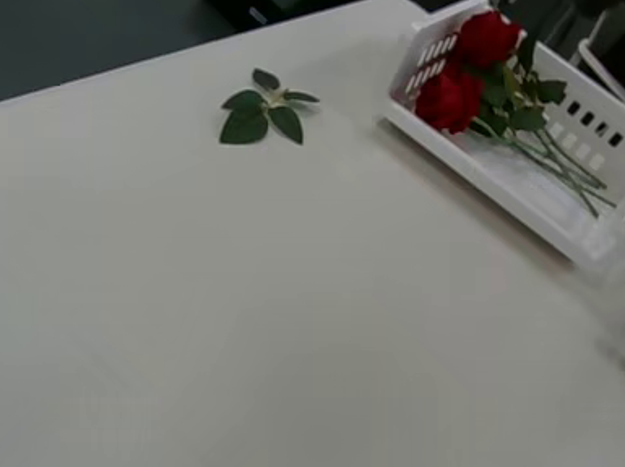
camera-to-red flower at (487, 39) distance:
0.805 m
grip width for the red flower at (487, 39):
0.074 m
